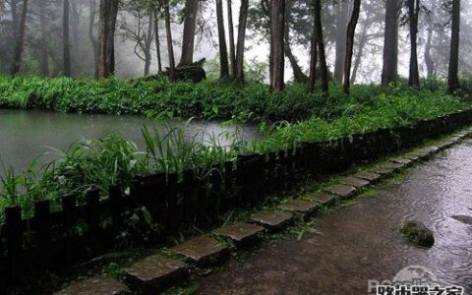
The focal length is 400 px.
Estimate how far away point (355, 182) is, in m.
4.703
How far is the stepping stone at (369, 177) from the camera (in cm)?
498.8
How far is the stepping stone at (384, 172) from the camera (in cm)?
528.5
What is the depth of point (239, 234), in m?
3.077
